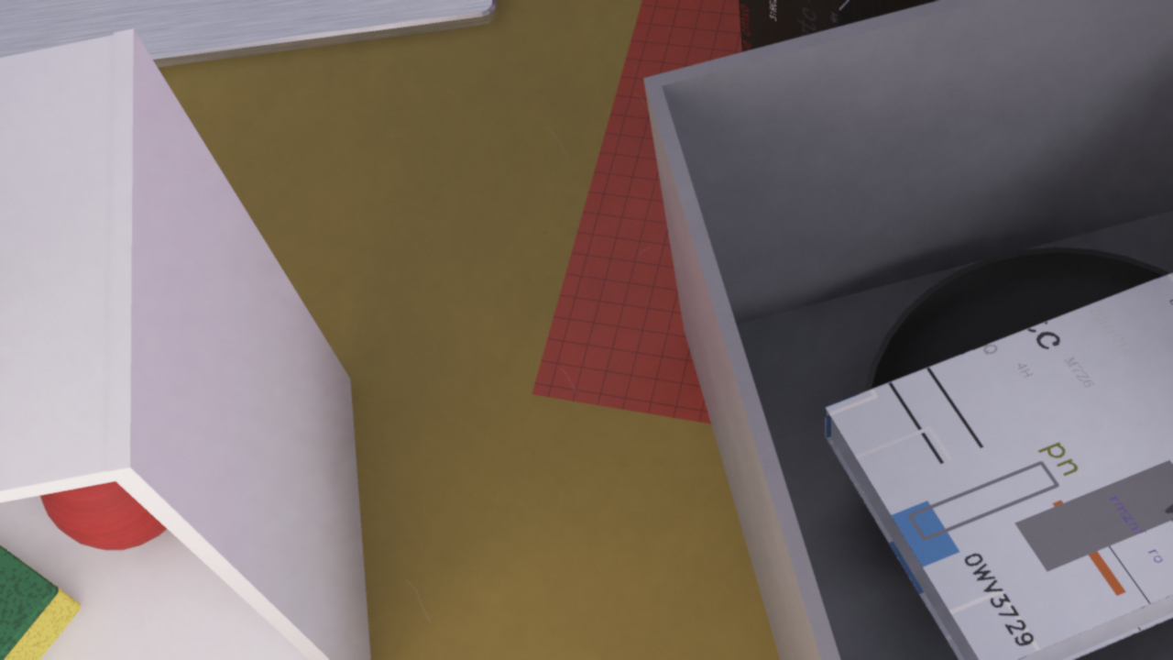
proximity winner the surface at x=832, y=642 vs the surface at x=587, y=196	the surface at x=832, y=642
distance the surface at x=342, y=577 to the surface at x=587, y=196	10.4 inches
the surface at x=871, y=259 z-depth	30.1 inches
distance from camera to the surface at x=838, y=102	25.2 inches
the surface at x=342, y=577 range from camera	28.0 inches
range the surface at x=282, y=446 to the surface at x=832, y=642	10.7 inches
